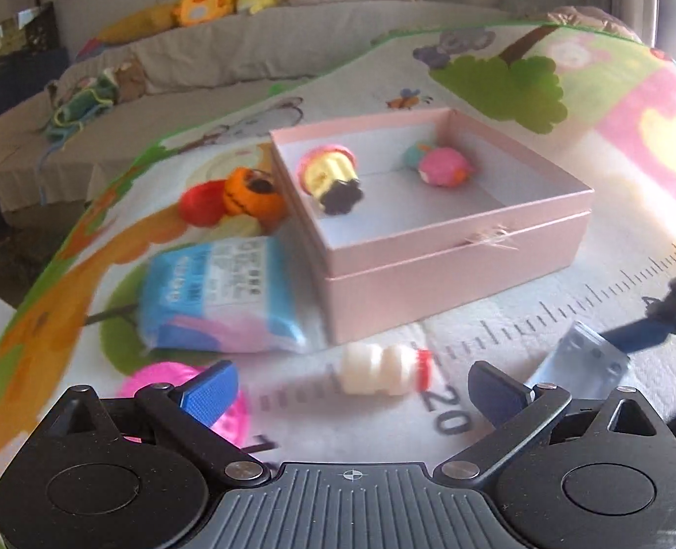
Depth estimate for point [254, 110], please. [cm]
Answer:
71.3 centimetres
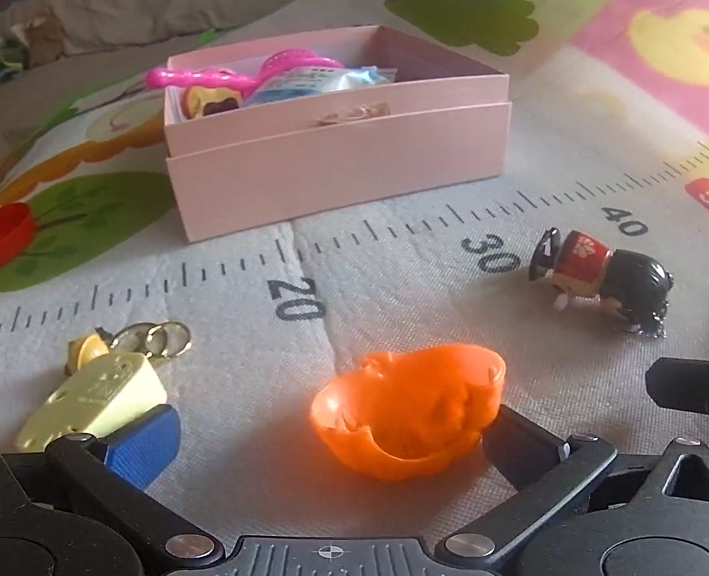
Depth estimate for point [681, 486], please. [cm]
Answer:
7.5 centimetres
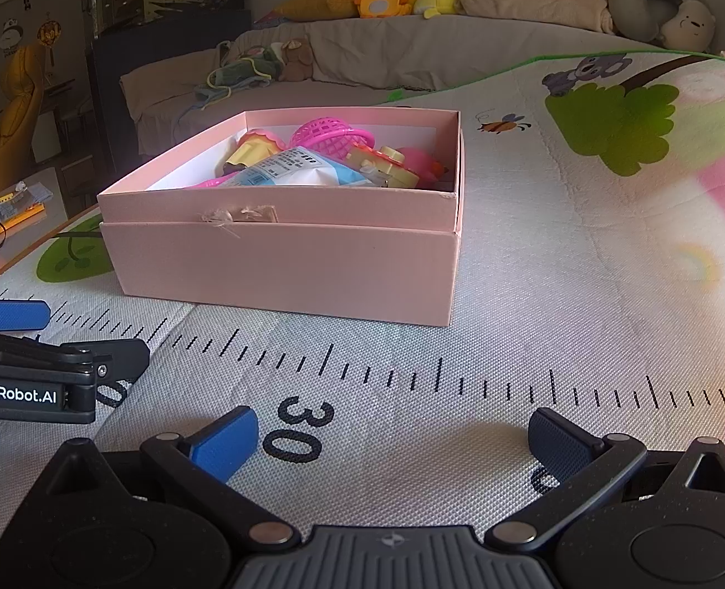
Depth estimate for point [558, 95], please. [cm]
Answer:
49.8 centimetres
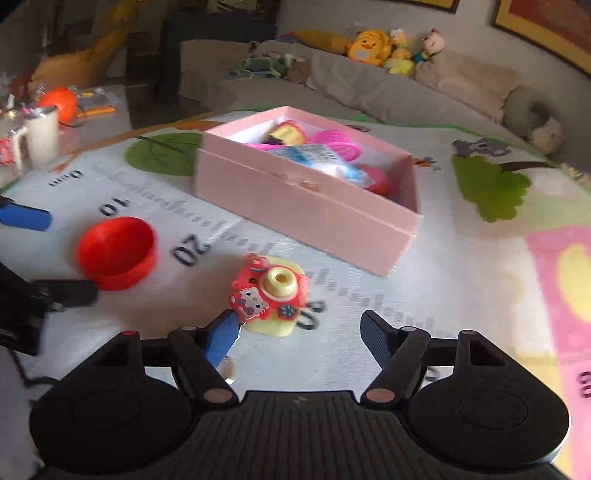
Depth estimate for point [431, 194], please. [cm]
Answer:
43.1 centimetres
